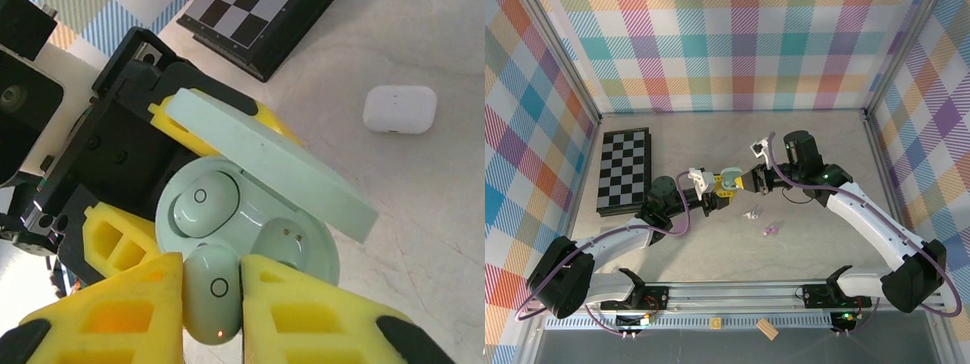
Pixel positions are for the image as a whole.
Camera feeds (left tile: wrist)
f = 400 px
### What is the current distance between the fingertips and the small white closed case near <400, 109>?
The gap between the jaw tips and the small white closed case near <400, 109> is about 31.2 cm.

